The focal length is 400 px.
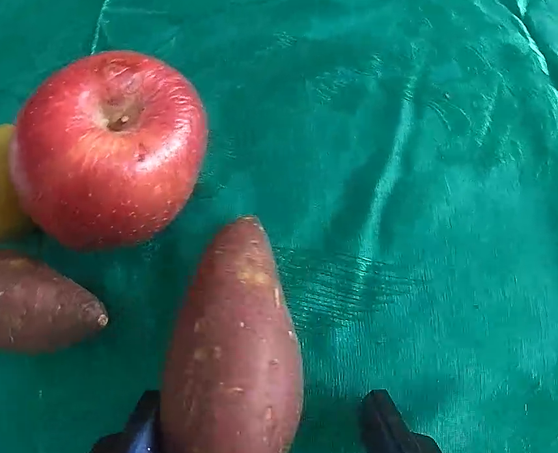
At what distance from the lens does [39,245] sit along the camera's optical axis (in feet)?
0.507

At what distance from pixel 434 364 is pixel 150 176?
0.104m

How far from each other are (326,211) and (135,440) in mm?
95

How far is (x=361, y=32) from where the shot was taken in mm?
171

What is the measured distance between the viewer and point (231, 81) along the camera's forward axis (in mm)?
170

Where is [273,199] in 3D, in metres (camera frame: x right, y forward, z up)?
(-0.002, 0.144, 0.010)

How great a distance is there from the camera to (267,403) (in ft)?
0.294

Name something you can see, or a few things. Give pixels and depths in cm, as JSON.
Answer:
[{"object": "red apple", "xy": [109, 150], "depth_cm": 10.3}]

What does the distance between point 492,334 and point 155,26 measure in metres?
0.216

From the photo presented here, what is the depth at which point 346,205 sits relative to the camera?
0.457ft

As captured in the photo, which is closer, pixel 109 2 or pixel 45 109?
pixel 45 109

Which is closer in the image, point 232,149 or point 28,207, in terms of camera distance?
point 28,207

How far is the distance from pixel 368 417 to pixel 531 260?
81mm

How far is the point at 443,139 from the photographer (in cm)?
14.5

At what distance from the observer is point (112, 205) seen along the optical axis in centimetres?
10.9

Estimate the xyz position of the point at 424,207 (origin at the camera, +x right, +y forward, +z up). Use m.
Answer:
(0.051, 0.135, 0.008)

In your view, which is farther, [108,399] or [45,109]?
[108,399]

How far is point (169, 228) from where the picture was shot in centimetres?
14.7
